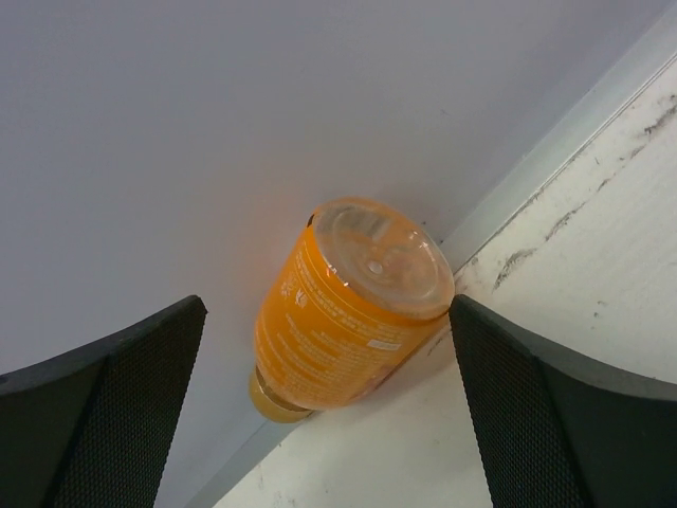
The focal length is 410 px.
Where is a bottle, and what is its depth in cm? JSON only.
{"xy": [361, 293], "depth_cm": 13.2}
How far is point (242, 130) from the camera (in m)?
0.144
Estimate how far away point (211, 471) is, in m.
0.266
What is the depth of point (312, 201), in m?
0.170
